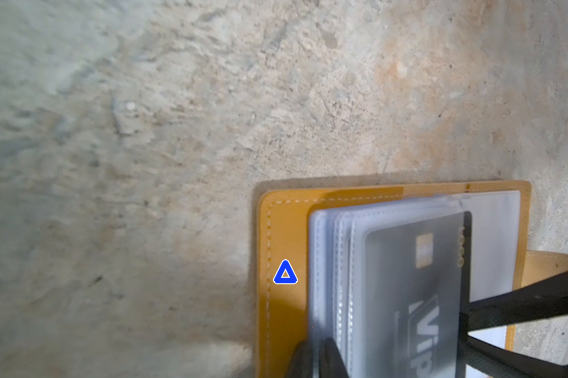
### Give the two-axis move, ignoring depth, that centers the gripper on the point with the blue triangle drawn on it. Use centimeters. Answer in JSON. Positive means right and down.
{"right_cm": -0.9, "down_cm": -2.6}

